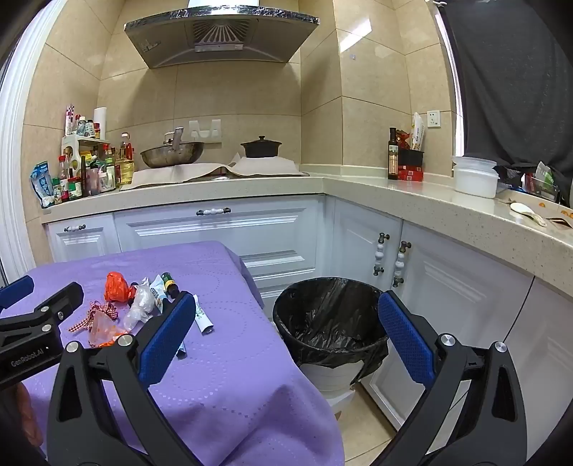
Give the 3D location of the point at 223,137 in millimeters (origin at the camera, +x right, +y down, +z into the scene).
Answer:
(-374, -551, 1175)

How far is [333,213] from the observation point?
2.673ft

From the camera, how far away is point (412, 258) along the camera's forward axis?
0.45 m

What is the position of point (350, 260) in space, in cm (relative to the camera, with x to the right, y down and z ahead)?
(21.4, 9.8, 72.3)

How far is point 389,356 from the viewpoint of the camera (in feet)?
1.75

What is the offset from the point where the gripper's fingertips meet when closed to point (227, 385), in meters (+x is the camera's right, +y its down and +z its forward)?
(-0.069, 0.139, 0.071)

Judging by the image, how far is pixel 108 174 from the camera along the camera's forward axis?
0.68 meters

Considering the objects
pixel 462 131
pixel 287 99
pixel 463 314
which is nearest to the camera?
pixel 463 314

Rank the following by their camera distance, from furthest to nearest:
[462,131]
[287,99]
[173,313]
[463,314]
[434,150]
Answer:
[287,99], [434,150], [462,131], [463,314], [173,313]

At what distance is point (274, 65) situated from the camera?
44.06 inches

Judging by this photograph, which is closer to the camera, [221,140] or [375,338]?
[375,338]

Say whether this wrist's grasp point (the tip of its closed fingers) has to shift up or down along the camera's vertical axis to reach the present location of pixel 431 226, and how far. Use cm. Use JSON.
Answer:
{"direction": "up", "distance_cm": 4.6}

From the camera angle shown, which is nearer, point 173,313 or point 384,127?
point 173,313

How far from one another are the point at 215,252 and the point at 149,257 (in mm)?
193

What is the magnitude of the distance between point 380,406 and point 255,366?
25.22 inches

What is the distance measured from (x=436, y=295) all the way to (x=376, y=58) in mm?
1099

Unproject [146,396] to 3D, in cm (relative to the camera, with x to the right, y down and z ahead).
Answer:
(-4.1, 4.8, 4.0)

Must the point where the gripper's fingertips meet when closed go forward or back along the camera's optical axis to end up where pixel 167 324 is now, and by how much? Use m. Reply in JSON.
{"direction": "back", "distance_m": 0.052}

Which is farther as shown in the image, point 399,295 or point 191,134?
point 191,134

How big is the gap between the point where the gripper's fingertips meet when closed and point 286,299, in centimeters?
40.5

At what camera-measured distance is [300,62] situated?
1146 mm

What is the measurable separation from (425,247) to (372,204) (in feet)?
0.61

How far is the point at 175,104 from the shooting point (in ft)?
3.36

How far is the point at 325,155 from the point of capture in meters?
1.04

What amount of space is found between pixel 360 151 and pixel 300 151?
51.9 cm

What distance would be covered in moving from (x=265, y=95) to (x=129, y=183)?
3.061ft

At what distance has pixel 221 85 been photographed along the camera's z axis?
107.3cm
